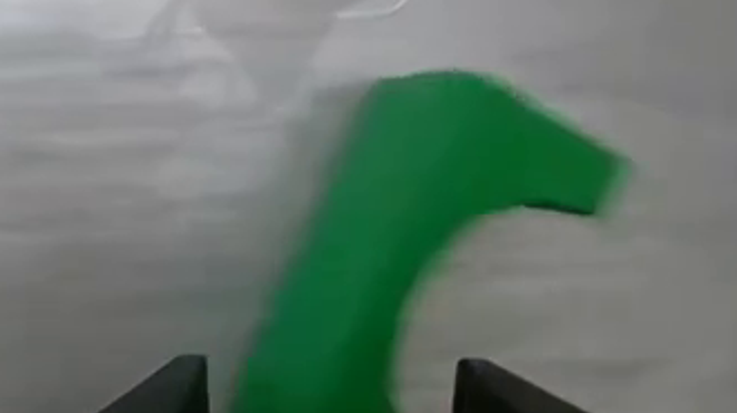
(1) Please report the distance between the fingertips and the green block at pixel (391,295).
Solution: 0.6 in
